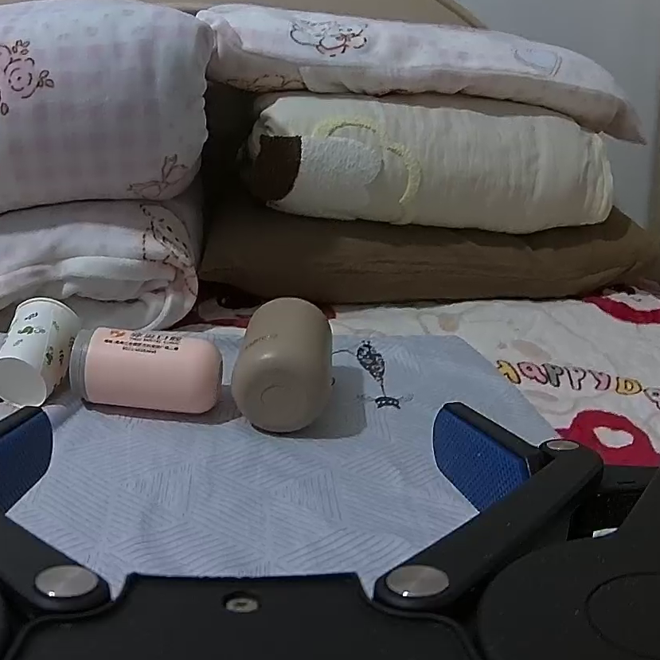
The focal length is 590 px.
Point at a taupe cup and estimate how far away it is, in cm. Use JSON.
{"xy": [281, 365], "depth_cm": 42.8}
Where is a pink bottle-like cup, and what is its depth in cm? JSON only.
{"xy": [153, 369], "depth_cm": 44.9}
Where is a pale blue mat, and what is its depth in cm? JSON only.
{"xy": [249, 480], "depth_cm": 39.7}
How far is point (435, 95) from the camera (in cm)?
70.1
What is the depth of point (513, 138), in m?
0.68
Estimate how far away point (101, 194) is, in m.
0.60
